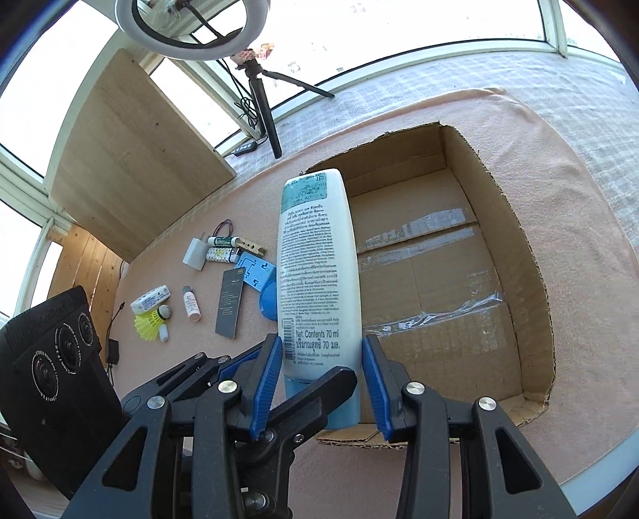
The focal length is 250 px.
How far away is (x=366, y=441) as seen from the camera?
0.135m

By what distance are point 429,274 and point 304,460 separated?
0.728 feet

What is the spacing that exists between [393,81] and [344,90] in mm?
109

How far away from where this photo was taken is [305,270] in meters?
0.122

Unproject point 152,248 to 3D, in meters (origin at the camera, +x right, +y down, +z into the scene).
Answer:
(-0.479, -0.083, 0.580)

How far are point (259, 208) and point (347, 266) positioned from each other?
0.296m

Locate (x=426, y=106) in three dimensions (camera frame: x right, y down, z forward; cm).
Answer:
(16.6, -26.7, 29.1)

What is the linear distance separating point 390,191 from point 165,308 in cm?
42.1

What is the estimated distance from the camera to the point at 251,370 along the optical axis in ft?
0.298

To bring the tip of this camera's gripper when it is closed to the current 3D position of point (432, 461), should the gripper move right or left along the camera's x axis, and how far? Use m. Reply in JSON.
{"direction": "right", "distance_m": 0.028}

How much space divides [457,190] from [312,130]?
30.4cm

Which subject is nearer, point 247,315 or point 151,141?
point 247,315

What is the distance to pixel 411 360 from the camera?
0.192 meters

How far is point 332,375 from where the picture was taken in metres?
0.099

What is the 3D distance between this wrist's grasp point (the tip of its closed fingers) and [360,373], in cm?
2.6

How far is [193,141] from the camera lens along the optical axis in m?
0.386

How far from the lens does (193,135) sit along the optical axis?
374 millimetres

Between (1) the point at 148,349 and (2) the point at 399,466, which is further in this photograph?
(1) the point at 148,349

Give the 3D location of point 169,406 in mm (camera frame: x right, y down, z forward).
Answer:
(-53, 45, 66)

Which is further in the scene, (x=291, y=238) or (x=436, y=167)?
(x=436, y=167)

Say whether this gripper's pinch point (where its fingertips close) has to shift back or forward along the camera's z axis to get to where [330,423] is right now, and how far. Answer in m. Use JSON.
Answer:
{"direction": "back", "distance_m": 0.018}

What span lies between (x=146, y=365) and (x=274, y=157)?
49.9cm

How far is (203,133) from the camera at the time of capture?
19.85 inches

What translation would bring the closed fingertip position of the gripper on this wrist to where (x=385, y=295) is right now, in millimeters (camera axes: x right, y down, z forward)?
(60, -20, 96)

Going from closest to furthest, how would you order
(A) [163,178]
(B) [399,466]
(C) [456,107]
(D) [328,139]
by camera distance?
(B) [399,466] < (C) [456,107] < (D) [328,139] < (A) [163,178]

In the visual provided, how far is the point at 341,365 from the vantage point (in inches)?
4.40

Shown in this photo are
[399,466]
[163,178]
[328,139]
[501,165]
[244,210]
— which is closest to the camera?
[399,466]
